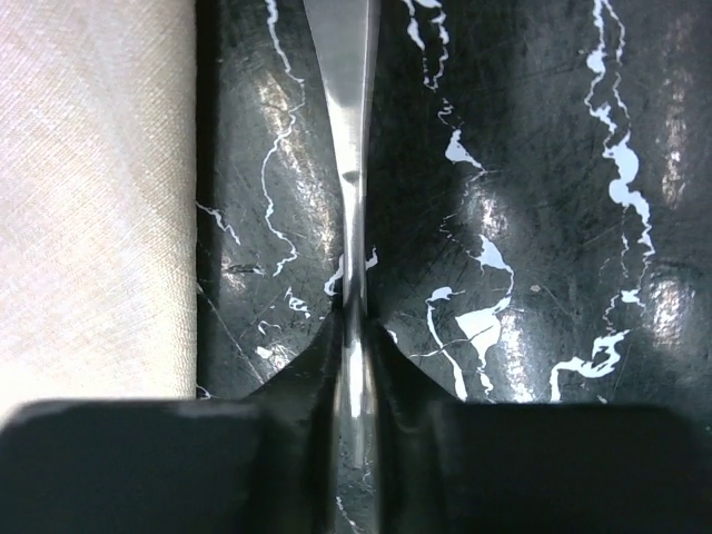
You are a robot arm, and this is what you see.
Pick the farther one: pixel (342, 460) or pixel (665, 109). Pixel (342, 460)
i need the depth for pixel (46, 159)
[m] 0.123 metres
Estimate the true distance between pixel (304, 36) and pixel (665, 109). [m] 0.085 metres
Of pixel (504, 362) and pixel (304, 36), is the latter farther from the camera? Nope
